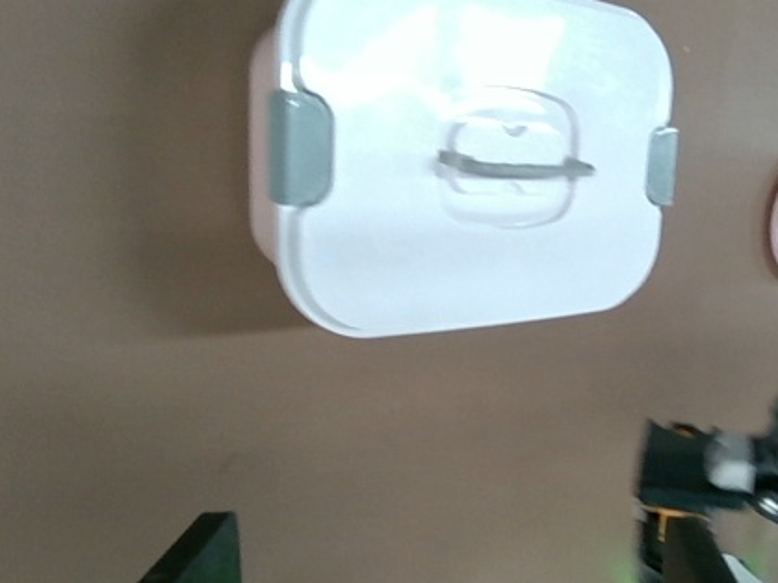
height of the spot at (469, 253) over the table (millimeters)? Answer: 153
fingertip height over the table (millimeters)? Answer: 436
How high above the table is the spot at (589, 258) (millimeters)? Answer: 152
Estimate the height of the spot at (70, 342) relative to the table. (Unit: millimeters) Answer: 0
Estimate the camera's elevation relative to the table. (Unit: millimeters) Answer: 562
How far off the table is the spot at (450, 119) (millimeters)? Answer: 153
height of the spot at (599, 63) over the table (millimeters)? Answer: 152
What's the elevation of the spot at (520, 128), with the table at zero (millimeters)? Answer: 152
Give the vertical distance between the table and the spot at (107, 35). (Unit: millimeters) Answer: 0
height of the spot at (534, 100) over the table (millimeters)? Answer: 152
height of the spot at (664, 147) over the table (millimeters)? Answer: 155
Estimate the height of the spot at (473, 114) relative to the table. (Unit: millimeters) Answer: 153
